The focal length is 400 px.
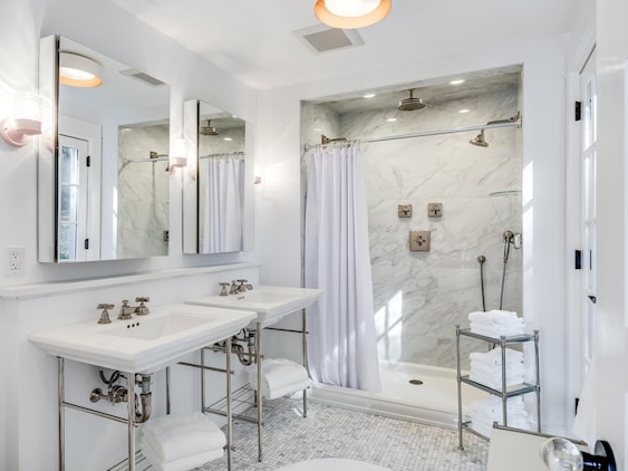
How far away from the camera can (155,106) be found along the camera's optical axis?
2.28 meters

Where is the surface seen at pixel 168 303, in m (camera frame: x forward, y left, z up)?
(2.32, 0.85, -0.39)

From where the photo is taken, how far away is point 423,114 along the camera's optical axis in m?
3.75

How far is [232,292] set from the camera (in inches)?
107

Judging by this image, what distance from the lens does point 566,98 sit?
8.01 feet

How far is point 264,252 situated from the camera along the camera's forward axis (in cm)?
334

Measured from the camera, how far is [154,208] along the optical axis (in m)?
2.30

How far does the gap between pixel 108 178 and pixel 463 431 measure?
8.40 feet

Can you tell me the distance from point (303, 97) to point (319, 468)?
2.60 m

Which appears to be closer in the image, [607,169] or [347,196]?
[607,169]

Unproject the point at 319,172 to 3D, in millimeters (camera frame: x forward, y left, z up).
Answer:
(3176, -41, 498)

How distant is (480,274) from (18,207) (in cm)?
332

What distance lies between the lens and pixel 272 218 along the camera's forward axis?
10.9 ft

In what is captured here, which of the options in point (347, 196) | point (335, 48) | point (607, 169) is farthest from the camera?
point (347, 196)

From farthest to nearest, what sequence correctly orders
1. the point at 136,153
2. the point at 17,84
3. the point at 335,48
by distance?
1. the point at 335,48
2. the point at 136,153
3. the point at 17,84

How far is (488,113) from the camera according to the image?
3509 millimetres

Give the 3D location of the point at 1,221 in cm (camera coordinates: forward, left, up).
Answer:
(158, 127, 6)

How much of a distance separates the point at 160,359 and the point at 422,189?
2.89 metres

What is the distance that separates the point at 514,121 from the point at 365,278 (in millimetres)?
1473

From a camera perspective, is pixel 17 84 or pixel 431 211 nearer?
pixel 17 84

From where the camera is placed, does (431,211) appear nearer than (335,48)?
No

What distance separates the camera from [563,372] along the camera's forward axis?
8.04 feet

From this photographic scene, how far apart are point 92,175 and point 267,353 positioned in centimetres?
201
